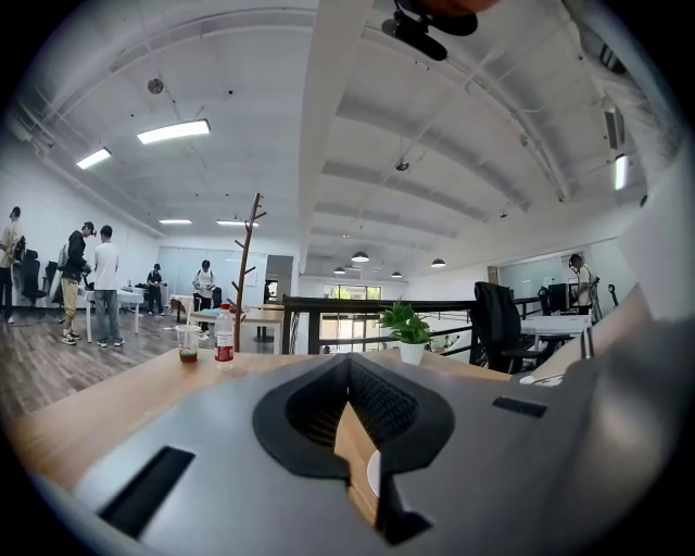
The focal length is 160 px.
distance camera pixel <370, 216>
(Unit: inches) 198.8 in
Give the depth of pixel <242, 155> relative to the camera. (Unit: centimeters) 260.2 cm
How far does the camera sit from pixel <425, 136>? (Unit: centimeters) 212.3 cm
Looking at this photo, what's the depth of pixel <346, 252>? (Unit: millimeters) 6616 mm
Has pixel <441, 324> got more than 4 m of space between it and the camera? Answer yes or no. Yes
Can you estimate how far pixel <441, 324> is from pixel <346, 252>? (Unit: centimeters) 486.0 cm
